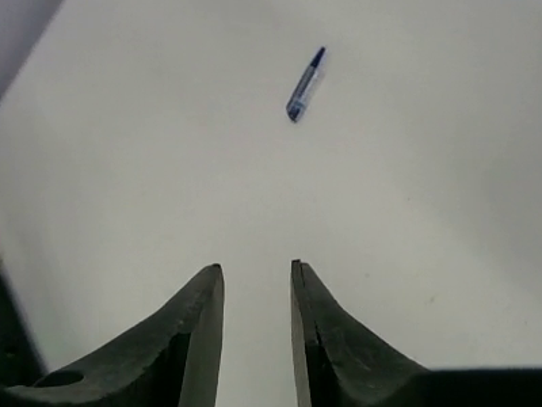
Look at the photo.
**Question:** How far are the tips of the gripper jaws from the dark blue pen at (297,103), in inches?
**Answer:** About 9.1 inches.

